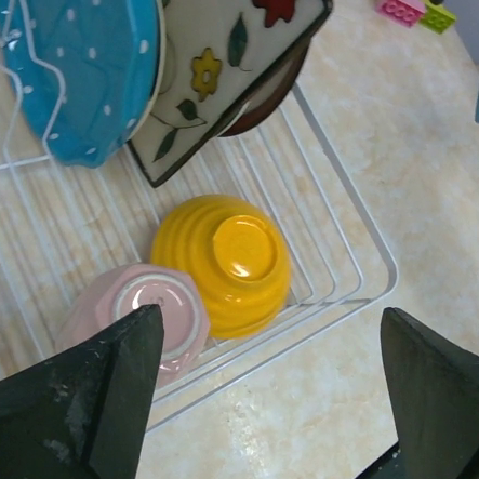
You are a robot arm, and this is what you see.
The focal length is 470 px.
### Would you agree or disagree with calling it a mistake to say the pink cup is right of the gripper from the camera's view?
agree

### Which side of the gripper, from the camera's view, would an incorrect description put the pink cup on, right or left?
right

